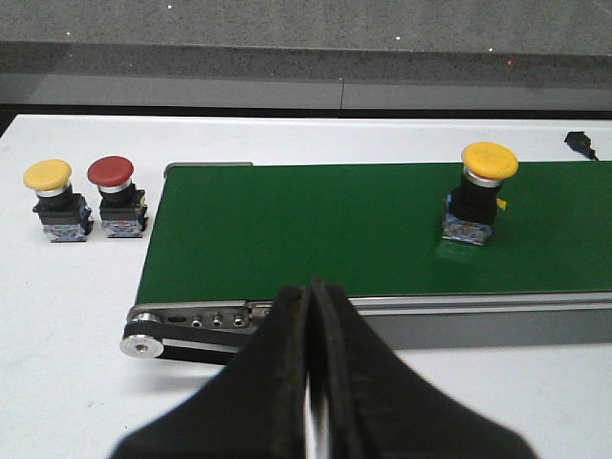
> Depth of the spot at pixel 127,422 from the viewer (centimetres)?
33.1 centimetres.
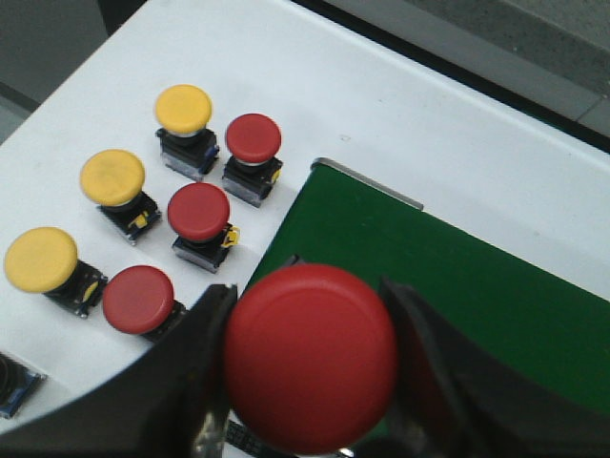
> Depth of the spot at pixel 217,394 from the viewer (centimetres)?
9.9 centimetres.
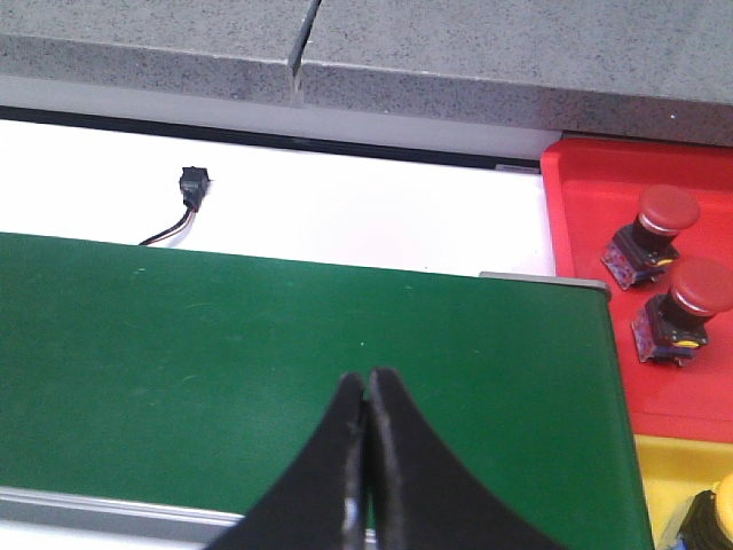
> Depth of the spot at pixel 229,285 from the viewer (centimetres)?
33.3 centimetres.
